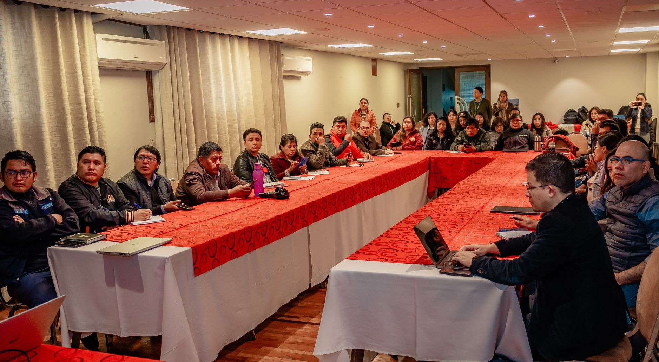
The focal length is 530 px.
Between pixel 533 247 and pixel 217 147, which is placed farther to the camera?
pixel 217 147

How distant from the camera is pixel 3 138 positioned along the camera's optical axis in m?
4.29

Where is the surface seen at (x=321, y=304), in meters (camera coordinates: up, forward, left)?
(-0.90, 3.85, 0.06)

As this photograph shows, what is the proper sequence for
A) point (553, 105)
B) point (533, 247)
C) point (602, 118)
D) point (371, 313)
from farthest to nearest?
1. point (553, 105)
2. point (602, 118)
3. point (371, 313)
4. point (533, 247)

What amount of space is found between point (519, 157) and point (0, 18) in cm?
552

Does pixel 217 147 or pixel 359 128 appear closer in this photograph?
pixel 217 147

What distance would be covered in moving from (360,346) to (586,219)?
3.43ft

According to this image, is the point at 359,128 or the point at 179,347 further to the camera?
the point at 359,128

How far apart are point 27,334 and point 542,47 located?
1037cm

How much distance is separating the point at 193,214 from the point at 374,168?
2785mm

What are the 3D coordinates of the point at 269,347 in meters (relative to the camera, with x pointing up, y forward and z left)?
(-0.99, 3.17, 0.36)

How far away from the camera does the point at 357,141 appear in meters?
7.31

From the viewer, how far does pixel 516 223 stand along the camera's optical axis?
2.75 m

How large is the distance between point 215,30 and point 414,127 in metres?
3.45

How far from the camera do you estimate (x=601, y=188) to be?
3.18 m

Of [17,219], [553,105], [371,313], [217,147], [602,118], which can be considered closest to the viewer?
[371,313]

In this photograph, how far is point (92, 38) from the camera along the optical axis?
5012 millimetres

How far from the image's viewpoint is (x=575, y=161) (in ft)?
18.1

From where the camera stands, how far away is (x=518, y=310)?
2036 mm

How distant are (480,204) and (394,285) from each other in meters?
1.57

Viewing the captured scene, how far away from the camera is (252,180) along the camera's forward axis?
15.6ft

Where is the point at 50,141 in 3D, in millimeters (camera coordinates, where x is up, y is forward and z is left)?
(347, 4629, 2435)

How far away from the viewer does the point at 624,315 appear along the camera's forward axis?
6.29 feet
